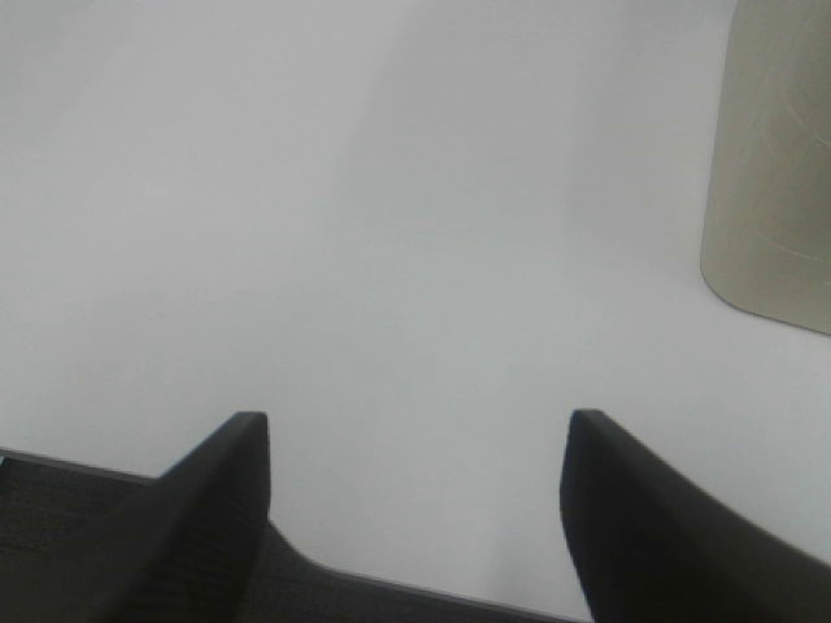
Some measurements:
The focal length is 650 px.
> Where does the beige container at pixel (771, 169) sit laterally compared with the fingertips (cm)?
Right 18 centimeters
